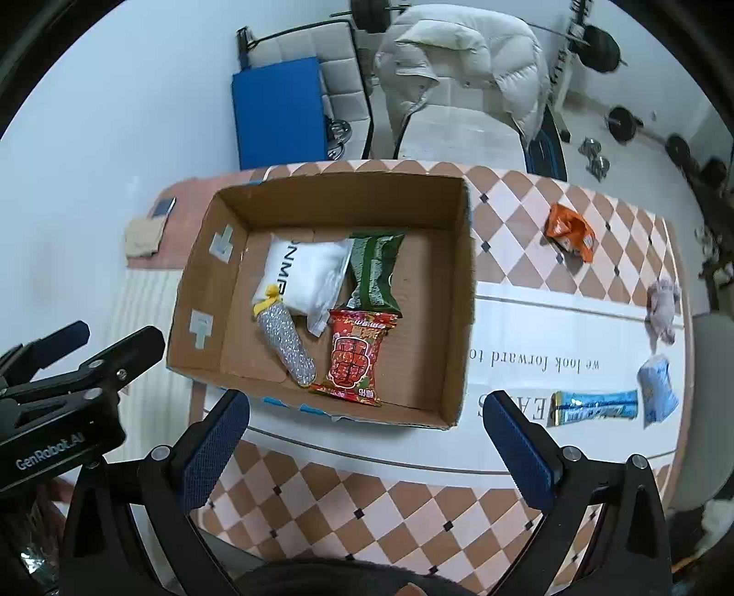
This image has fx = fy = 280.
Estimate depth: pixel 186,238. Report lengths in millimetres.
around 468 millimetres
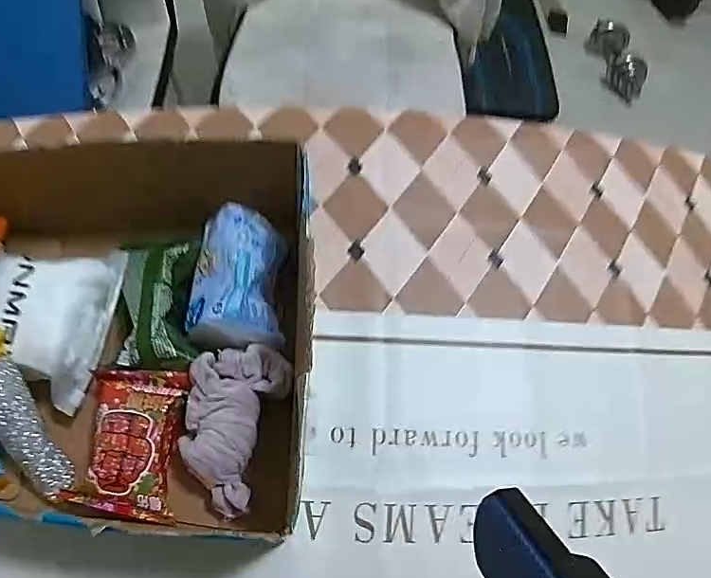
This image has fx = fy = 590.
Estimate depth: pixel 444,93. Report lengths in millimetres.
around 953 millimetres
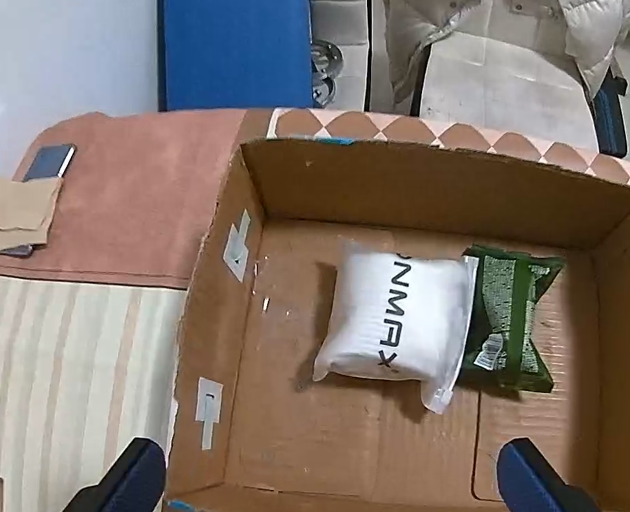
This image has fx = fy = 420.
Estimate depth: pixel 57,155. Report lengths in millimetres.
around 464 millimetres
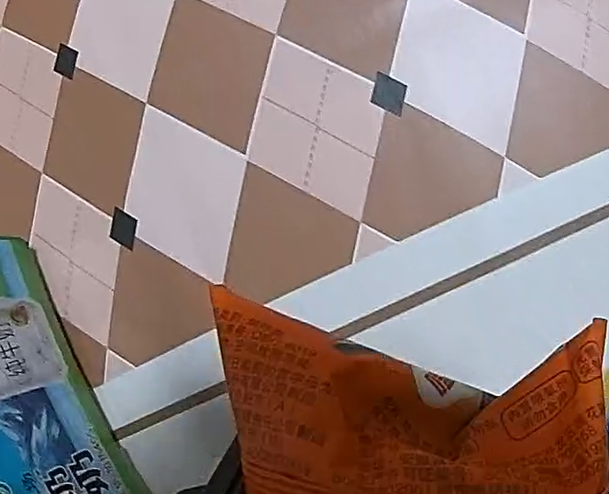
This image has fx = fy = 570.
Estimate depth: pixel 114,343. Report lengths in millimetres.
around 226 millimetres
